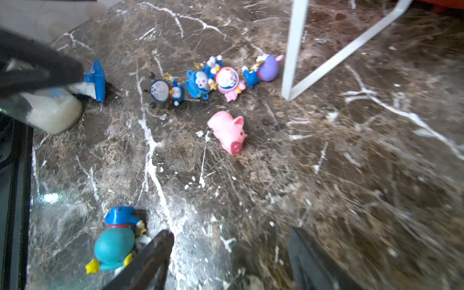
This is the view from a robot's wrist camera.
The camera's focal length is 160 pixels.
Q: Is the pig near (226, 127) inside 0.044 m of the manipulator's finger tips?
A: no
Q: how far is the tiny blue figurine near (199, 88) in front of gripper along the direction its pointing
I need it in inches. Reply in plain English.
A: To be level with the tiny blue figurine near (199, 88), the gripper must still advance 5.7 in.
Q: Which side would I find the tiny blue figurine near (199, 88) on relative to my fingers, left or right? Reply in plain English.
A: To bring the tool in line with the tiny blue figurine near (199, 88), nudge it left.
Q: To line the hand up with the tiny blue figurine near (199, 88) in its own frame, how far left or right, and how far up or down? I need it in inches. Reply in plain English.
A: To line the gripper up with the tiny blue figurine near (199, 88) in its own frame, it should move 1.6 in to the left and 2.2 in up.
